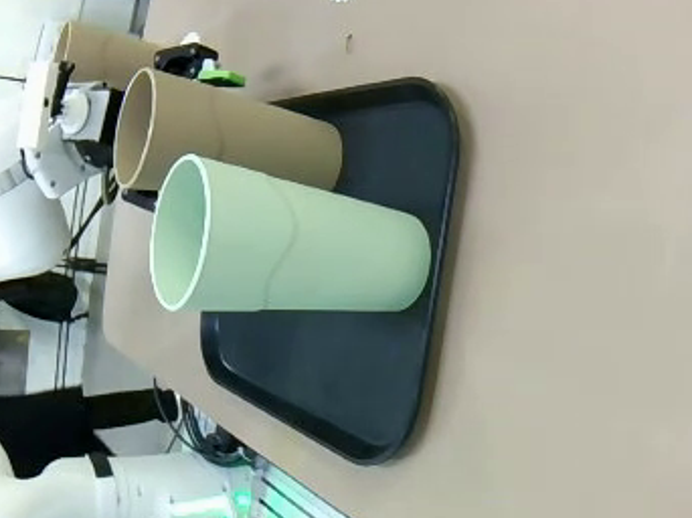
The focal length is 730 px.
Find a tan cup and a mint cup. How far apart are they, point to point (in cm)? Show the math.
Tan cup: pixel (175, 116), depth ≈ 46.2 cm
Mint cup: pixel (245, 239), depth ≈ 37.7 cm
Offset across the image ≈ 11.6 cm
Depth offset = 46.2 - 37.7 = 8.5 cm
Straight-line distance = √(offset across the image² + depth offset²) = √(11.6² + 8.5²) = 14.4 cm
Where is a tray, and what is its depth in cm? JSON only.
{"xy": [336, 375], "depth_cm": 54.8}
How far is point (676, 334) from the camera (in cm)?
32.1
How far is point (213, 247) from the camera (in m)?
0.37
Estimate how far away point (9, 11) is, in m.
3.58
